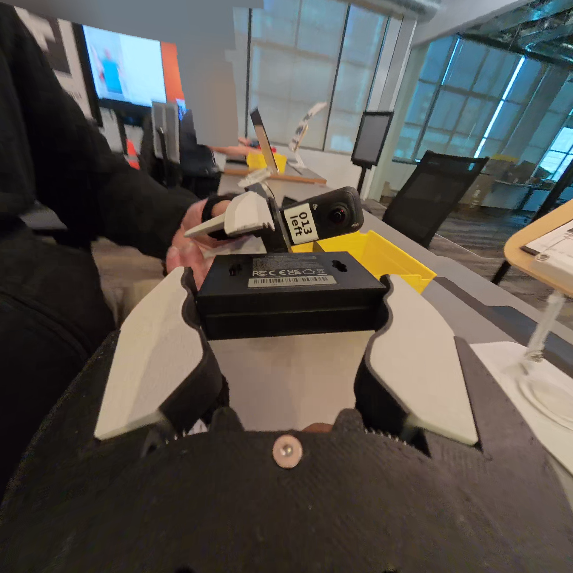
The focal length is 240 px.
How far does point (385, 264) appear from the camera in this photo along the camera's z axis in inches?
20.39

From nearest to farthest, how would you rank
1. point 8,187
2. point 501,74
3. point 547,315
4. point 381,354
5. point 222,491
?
point 222,491 < point 381,354 < point 8,187 < point 547,315 < point 501,74

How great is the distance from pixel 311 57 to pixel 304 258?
5.473 m

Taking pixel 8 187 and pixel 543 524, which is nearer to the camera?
pixel 543 524

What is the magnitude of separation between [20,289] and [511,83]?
23.645ft

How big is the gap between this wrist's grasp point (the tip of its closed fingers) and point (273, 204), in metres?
0.102

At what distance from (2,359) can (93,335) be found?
8.2 centimetres

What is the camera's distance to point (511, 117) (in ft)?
15.514

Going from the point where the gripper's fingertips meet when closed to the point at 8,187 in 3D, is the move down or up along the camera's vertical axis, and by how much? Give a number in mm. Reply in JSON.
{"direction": "up", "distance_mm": 72}

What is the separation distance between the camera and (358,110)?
455.3 centimetres

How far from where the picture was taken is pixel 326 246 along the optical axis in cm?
54.8

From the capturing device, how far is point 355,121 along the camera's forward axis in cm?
463.3

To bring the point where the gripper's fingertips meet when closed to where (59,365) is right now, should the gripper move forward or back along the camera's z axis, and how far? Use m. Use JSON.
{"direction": "forward", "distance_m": 0.057}

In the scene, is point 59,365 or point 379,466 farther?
point 59,365

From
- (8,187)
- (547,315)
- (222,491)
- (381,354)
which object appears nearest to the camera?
(222,491)

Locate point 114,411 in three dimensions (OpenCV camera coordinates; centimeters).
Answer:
(-4.2, 3.1, 5.9)

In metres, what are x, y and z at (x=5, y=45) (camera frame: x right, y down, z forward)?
(-0.255, -0.219, 0.218)

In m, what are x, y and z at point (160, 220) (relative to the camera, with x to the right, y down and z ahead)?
(-0.159, -0.084, 0.305)

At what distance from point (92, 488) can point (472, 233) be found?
16.070 feet

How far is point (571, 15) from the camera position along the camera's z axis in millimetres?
3157

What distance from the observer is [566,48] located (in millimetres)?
3720

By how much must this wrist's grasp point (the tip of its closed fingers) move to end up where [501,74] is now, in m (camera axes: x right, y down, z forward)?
(3.974, -3.903, 4.300)

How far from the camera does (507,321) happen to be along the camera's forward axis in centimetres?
50.5

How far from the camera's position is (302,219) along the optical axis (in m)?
0.258

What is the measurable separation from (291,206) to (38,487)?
252 millimetres

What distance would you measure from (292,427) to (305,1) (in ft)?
18.575

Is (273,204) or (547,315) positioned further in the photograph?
(547,315)
